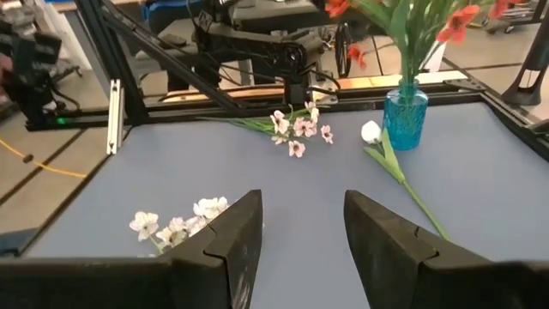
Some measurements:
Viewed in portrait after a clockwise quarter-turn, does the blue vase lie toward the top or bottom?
bottom
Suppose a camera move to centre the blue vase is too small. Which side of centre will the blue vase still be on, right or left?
right
